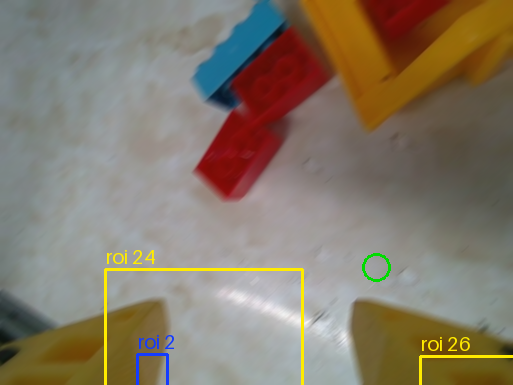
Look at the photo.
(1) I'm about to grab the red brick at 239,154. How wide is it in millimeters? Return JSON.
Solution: {"value_mm": 36}
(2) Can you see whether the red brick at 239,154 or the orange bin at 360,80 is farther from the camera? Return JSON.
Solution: {"value": "red brick"}
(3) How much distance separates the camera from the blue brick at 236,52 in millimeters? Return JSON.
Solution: {"value_mm": 181}
